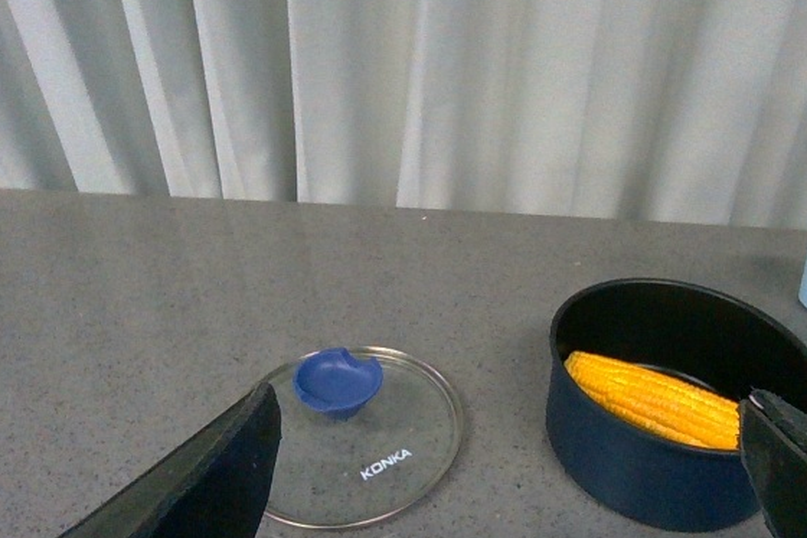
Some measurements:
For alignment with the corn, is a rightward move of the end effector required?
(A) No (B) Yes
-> (B)
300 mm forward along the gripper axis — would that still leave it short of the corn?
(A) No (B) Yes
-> (A)
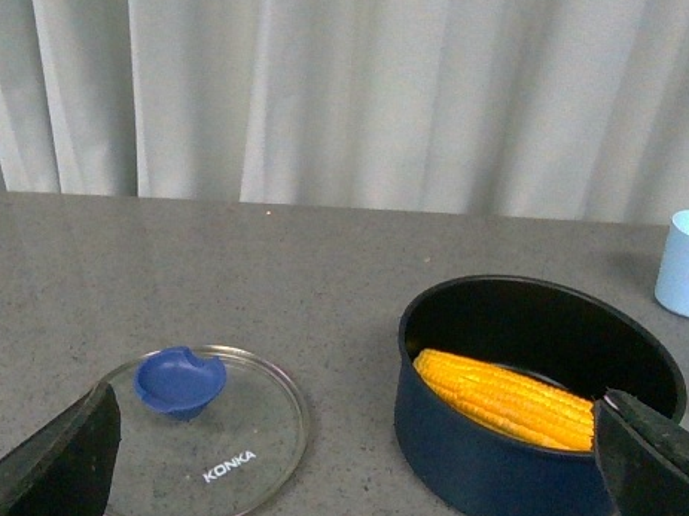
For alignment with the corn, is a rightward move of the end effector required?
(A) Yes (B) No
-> (A)
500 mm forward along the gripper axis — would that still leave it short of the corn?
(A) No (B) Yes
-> (A)
